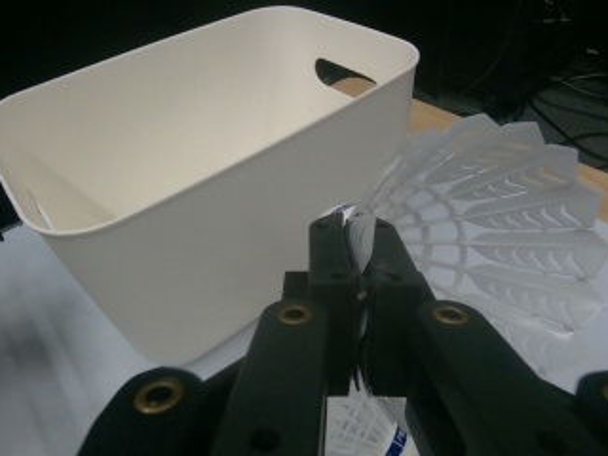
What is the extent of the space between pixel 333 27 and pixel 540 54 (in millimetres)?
1534

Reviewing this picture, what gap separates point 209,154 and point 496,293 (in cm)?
32.1

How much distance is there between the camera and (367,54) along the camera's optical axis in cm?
32.0

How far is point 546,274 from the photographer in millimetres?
134

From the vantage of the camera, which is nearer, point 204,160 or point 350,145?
point 350,145

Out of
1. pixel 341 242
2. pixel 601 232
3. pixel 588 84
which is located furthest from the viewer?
pixel 588 84

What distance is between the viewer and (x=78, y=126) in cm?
31.8

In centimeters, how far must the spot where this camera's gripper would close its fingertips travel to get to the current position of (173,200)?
10.7

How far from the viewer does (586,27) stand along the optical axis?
1.653 meters

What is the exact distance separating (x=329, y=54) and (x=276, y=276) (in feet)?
0.661

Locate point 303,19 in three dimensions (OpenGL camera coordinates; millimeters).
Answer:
(-1, 181, -357)

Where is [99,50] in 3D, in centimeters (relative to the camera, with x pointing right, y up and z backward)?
(-43.2, 37.6, -87.1)

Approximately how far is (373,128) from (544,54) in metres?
1.650

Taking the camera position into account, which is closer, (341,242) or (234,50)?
(341,242)

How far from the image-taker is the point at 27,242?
0.397 m

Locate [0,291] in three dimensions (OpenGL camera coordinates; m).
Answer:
(-0.262, -0.055, -0.357)

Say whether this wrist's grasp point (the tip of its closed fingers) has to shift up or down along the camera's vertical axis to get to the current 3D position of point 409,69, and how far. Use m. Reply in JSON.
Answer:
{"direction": "up", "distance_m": 0.105}

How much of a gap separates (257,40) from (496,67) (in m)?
1.267

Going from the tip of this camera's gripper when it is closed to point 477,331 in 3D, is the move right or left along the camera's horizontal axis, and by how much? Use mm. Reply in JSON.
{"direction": "right", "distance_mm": 18}

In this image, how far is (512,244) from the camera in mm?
140

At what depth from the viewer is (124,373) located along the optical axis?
290 mm

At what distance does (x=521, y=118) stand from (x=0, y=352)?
5.646 feet

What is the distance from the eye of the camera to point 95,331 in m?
0.317

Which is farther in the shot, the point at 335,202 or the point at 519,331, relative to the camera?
the point at 335,202

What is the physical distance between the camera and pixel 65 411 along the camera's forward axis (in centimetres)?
27.5

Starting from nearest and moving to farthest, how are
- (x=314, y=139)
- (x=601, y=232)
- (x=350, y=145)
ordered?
1. (x=314, y=139)
2. (x=350, y=145)
3. (x=601, y=232)

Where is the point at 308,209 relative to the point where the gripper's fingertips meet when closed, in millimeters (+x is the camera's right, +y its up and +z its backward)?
(-7, 18, -152)
